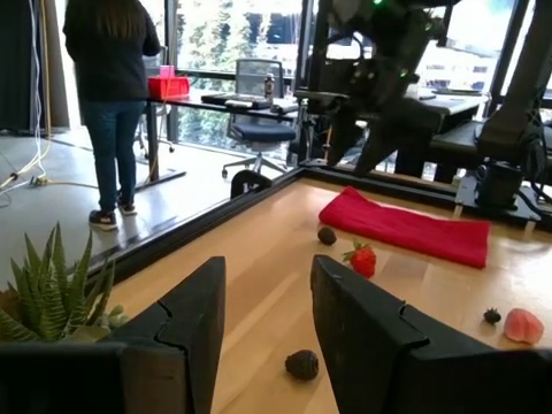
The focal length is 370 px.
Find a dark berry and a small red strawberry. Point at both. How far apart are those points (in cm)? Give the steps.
Dark berry: at (300, 363), depth ~ 31.6 cm
Small red strawberry: at (362, 257), depth ~ 46.8 cm
Difference in the image plane ~ 12.7 cm
Depth difference = 46.8 - 31.6 = 15.2 cm
Distance = sqrt(difference in the image plane**2 + depth difference**2) = sqrt(12.7**2 + 15.2**2) = 19.8 cm
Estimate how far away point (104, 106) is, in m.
2.015
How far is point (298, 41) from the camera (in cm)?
332.7
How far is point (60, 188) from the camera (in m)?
2.993
